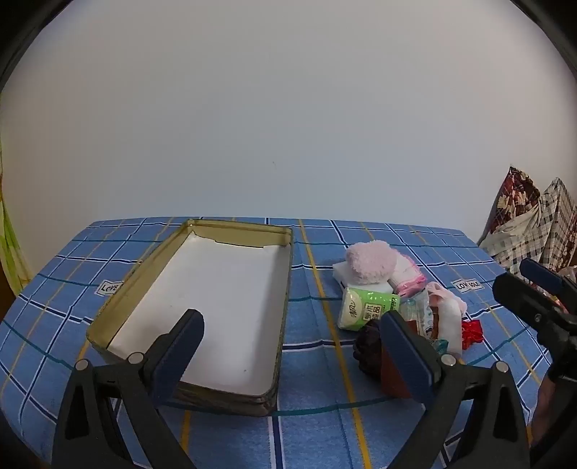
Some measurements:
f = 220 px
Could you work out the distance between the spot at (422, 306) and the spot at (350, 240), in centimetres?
20.9 cm
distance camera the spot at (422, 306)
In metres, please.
0.197 m
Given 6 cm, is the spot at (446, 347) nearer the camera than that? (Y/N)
N
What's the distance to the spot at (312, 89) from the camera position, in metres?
0.321 m
